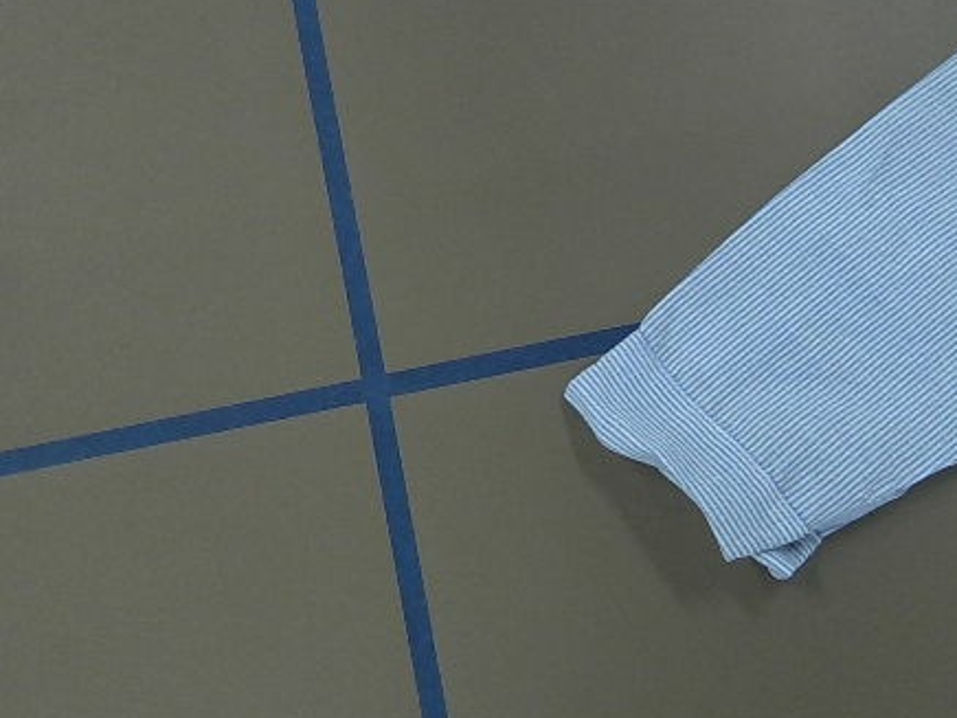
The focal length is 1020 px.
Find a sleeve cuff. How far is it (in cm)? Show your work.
Pixel: (705, 468)
Opposite edges: (597, 363), (768, 551)
Apparent span = √((768 − 597)² + (551 − 363)²) = 254 px
Actual span ≈ 10.0 cm
Depth = focal length × actual span / apparent span = 1020 × 10.0 / 254 = 40.2 cm
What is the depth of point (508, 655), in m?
0.406
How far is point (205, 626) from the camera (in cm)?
40.5
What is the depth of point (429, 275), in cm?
42.7
